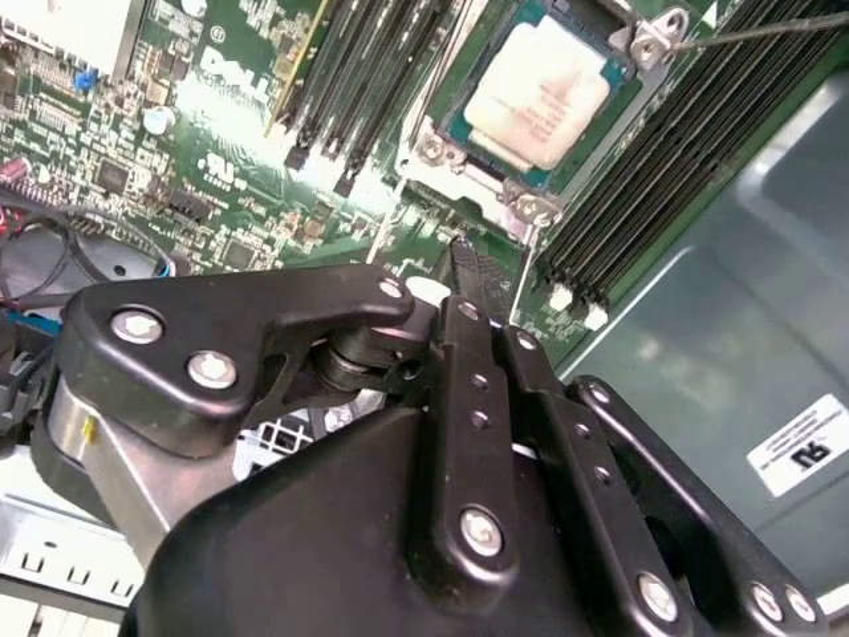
### Which of these two is further from the camera: the cpu, the thin metal socket lever?
the cpu

### Determine whether the cpu is narrower than 3 inches.
yes

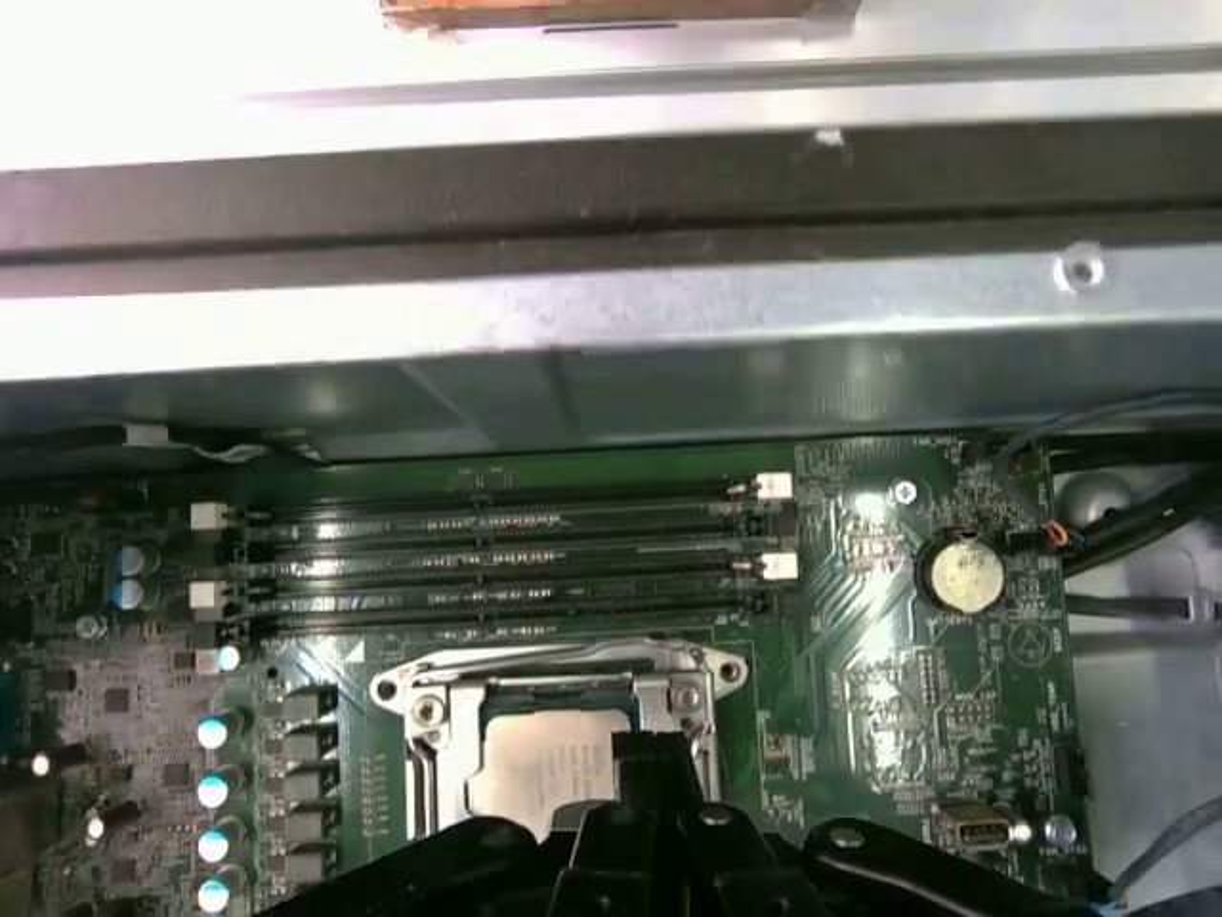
### Determine whether the round coin battery is narrower than 0.5 inches.
no

